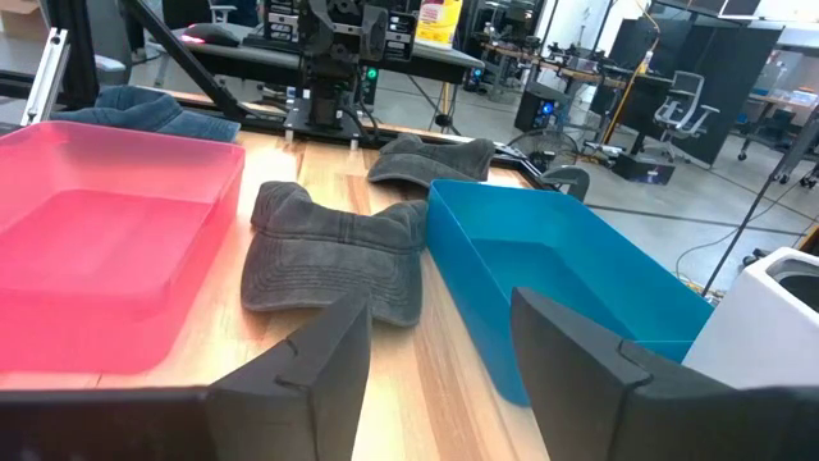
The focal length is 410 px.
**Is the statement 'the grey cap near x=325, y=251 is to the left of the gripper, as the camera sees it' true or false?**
true

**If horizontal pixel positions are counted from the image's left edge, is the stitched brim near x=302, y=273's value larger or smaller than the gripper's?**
smaller

